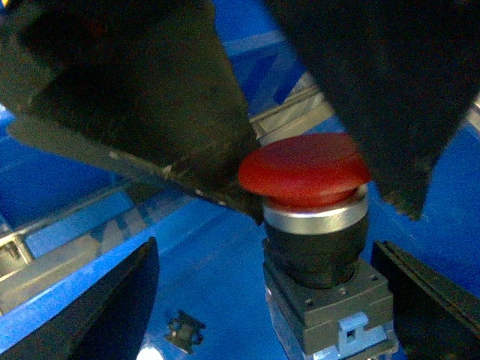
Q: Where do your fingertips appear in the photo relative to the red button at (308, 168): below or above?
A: below
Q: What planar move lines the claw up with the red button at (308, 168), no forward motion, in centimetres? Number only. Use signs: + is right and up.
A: (0.7, 4.0)
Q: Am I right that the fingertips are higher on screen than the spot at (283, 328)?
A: yes
